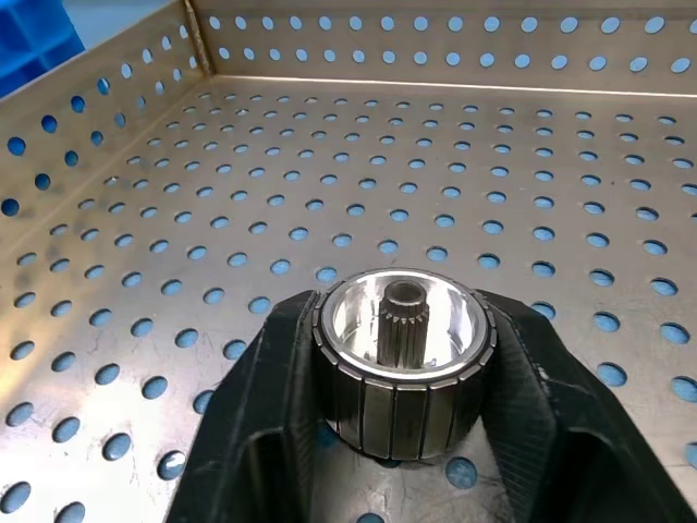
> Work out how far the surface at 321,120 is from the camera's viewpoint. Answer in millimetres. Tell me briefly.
The surface at 321,120 appears at a camera distance of 202 millimetres.
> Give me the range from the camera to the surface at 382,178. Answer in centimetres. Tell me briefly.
The surface at 382,178 lies at roughly 16.8 centimetres from the camera.
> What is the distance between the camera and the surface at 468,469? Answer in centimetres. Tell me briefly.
The distance between the lens and the surface at 468,469 is 8.9 centimetres.
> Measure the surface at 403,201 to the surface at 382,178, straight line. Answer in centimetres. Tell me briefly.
Taking depth into account, the surface at 403,201 and the surface at 382,178 are 1.6 centimetres apart.
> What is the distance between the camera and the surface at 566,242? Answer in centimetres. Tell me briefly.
From where the picture was taken, the surface at 566,242 is about 13.6 centimetres away.
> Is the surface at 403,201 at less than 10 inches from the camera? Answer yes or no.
yes
